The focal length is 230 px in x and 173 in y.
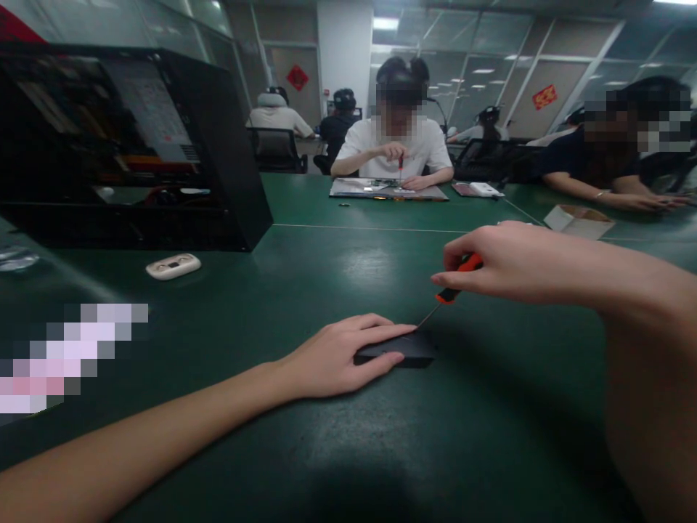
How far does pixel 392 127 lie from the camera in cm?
102.3

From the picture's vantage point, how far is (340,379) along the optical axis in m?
0.221

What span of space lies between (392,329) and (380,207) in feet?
1.967

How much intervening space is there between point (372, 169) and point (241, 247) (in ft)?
2.938

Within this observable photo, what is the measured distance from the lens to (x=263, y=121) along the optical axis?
2.147m

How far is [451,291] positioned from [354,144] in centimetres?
107.1

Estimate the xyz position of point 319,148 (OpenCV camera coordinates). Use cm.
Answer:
(-30.1, -157.1, 245.1)

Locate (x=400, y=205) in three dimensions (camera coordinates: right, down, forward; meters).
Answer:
(0.177, -0.249, 0.761)

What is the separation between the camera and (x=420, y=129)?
0.986 m

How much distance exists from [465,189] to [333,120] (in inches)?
77.60

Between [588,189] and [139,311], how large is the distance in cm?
142.8

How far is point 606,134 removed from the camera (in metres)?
0.848

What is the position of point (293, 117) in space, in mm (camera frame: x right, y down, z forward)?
(-512, -1821, 2235)

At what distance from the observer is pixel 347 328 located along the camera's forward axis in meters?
0.261

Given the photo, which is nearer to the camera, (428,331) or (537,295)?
(537,295)

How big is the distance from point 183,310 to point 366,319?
0.965 ft

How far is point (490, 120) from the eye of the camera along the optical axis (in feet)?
6.818

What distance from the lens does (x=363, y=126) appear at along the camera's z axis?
1.029m

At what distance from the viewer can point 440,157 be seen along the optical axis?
1.030 m
